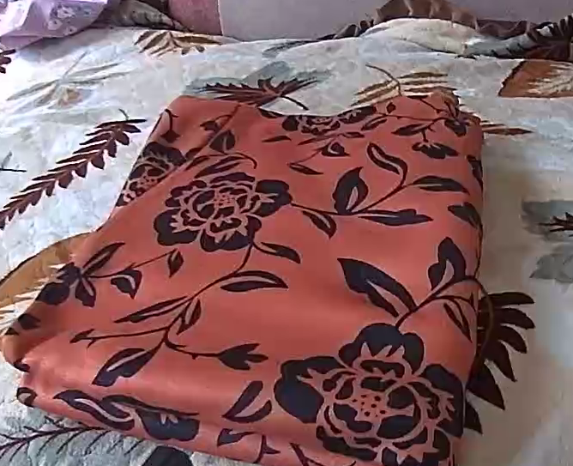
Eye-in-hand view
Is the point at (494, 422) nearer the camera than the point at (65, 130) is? yep
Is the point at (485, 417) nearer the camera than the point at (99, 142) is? yep
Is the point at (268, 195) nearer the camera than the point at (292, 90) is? yep
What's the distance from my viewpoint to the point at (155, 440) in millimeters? 239 millimeters
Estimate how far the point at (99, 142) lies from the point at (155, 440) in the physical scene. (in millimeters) 340 millimeters
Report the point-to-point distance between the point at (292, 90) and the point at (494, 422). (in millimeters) 391 millimeters
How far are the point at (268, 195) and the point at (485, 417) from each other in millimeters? 176 millimeters
